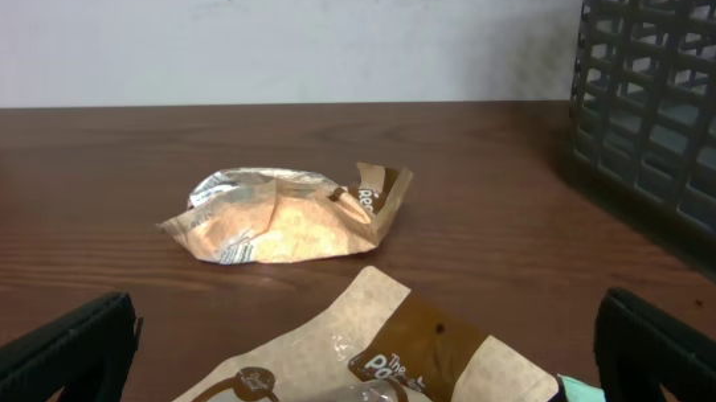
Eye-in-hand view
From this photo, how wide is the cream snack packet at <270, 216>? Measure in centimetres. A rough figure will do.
8
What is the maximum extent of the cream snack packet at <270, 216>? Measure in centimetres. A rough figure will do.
18
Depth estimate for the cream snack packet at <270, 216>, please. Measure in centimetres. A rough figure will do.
34
